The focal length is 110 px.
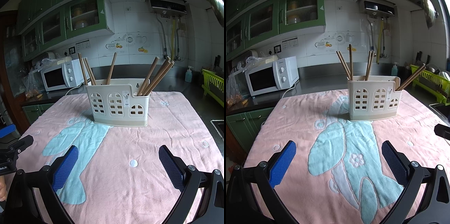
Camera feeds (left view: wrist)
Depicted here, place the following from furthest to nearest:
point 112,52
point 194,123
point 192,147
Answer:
1. point 112,52
2. point 194,123
3. point 192,147

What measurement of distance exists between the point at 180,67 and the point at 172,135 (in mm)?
987

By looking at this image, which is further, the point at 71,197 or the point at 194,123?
the point at 194,123

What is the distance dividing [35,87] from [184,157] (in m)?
1.392

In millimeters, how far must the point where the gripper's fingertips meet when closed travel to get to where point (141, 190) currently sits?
133

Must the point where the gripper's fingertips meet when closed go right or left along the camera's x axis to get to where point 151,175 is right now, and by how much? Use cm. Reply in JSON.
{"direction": "right", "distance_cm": 7.9}

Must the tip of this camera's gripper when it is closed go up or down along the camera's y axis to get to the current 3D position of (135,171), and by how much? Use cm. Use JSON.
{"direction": "down", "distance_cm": 9.1}

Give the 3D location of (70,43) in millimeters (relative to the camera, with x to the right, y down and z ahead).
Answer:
(-490, -795, 977)

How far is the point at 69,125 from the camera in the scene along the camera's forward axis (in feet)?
1.300

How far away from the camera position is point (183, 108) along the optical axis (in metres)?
0.400

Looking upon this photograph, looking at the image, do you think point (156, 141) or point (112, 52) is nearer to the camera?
point (156, 141)

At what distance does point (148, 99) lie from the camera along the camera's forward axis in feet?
0.949

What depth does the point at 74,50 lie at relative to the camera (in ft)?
3.407

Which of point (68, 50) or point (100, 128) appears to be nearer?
point (100, 128)

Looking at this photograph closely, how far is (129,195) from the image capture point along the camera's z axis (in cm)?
16.2

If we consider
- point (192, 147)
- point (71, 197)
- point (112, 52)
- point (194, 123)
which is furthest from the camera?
point (112, 52)

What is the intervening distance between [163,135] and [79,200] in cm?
28.3

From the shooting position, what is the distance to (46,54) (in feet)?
3.049

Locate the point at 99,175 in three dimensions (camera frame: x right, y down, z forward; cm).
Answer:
(-3.0, 14.6, 21.1)

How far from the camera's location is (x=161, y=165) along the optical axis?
0.680 feet

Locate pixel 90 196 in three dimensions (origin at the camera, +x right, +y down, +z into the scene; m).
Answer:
(-0.048, 0.176, 0.167)

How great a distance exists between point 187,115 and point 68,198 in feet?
1.578

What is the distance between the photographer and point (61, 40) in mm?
713

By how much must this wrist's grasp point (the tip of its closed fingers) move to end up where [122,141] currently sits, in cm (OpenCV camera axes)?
(2.1, 4.0, 16.9)

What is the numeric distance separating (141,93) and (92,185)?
27.0 cm

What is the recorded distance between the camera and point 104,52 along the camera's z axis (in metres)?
1.014

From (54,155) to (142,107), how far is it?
308mm
